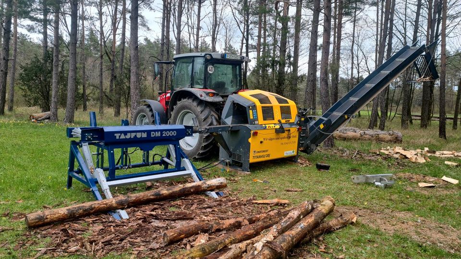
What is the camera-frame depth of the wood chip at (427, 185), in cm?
528.5
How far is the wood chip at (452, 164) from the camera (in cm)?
709.4
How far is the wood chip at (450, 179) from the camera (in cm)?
560.5
